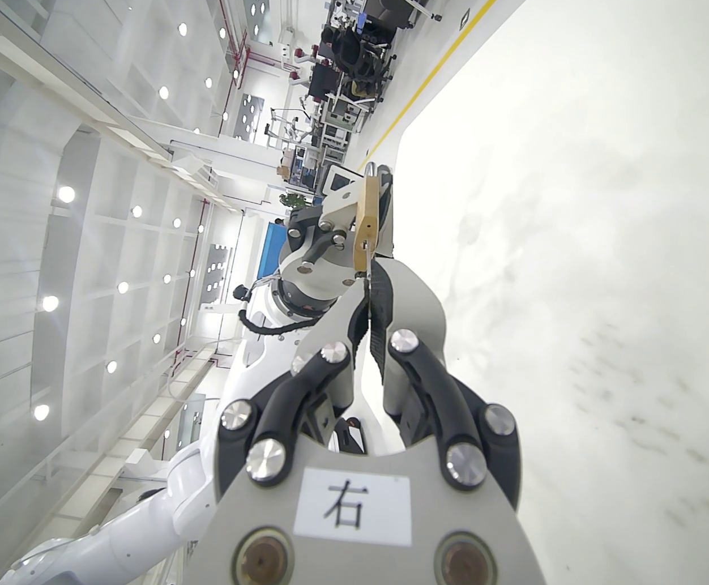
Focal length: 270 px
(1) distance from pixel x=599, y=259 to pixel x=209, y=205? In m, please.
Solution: 6.74
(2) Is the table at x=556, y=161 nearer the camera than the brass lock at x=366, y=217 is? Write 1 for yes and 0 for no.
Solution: 0
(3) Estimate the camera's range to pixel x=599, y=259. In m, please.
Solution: 0.16
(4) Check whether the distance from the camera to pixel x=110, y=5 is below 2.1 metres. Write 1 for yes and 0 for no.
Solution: 0
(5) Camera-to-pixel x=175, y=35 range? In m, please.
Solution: 3.79
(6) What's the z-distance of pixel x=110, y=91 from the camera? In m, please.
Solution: 3.07
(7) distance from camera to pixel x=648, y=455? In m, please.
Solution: 0.13
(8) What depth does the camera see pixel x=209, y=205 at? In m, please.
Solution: 5.77
